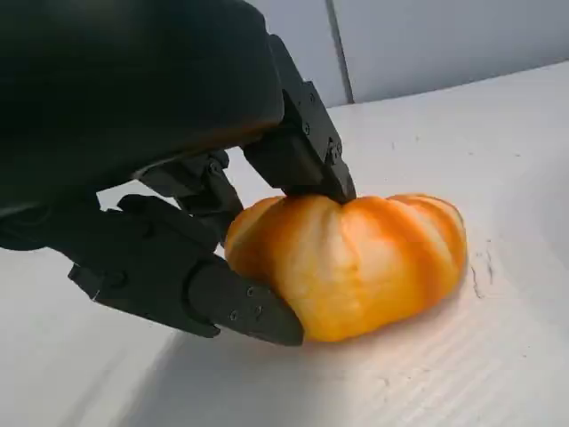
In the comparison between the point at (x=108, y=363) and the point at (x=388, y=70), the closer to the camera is the point at (x=108, y=363).
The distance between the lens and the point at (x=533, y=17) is 32.7 centimeters.
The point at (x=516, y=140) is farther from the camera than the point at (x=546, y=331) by 11.8 centimeters.
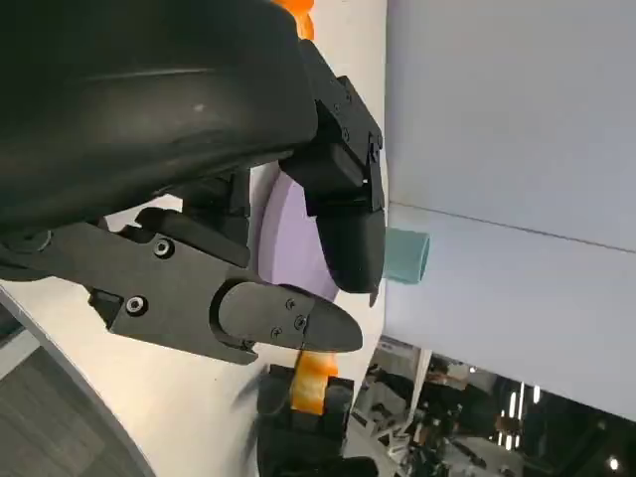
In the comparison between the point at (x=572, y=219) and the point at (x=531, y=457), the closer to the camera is the point at (x=572, y=219).
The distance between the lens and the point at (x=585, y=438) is 296.1 centimeters.
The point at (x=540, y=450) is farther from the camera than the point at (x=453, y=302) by 232.7 centimeters.
